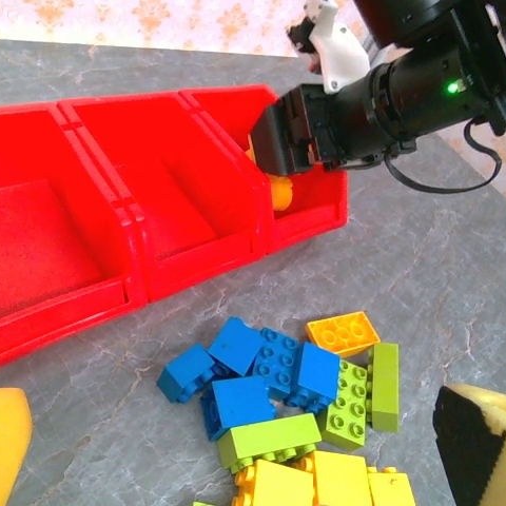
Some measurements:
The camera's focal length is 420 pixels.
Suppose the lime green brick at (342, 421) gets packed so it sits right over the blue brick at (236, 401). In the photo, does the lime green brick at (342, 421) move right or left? left
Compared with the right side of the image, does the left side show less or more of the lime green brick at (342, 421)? less
